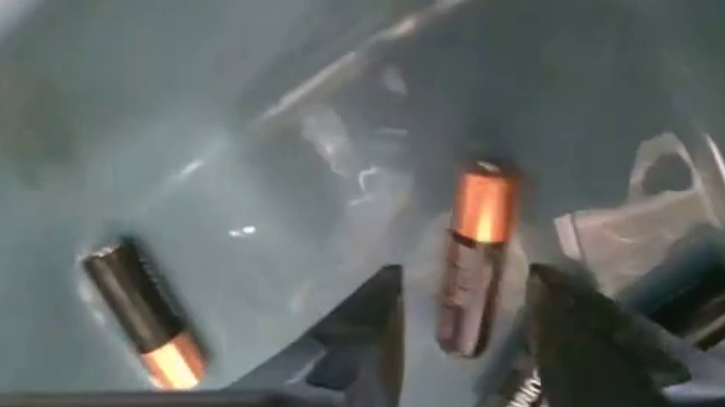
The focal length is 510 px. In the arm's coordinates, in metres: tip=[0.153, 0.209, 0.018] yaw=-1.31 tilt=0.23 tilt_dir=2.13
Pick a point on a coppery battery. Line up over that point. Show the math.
Coppery battery: at (476, 251)
Spot straight below the gripper: (481, 251)
Offset right in the picture: about -0.001 m
Offset up in the picture: about -0.001 m
Picture right, in the arm's axes = (cos(yaw), sin(yaw)) = (cos(-1.31), sin(-1.31)) = (0.258, -0.966)
Picture up, in the arm's axes = (-sin(yaw), cos(yaw)) = (0.966, 0.258)
Move = offset right * picture right + offset up * picture up = -0.001 * (0.258, -0.966) + (-0.001) * (0.966, 0.258) = (-0.001, 0.001) m
New position = tip + move = (0.153, 0.209) + (-0.001, 0.001) = (0.152, 0.210) m
Length of the move = sqrt((-0.001)^2 + 0.001^2) = 0.001 m
Lined up before the move (within 0.02 m)? 0.001 < 0.02, so yes
